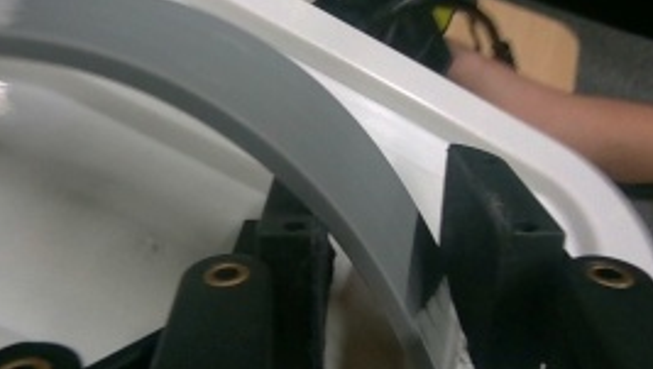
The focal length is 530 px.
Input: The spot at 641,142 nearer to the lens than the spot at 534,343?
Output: nope
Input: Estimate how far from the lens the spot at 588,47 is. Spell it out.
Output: one hundred thirty-five centimetres
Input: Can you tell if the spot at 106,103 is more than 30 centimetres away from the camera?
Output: nope
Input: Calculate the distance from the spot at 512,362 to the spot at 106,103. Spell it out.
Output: ten centimetres
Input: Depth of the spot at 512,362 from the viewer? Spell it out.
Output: eight centimetres
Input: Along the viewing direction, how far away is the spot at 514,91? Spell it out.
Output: twenty-eight centimetres
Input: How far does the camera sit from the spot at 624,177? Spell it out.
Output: thirty centimetres
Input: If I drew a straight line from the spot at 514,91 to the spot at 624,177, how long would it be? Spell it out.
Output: nine centimetres
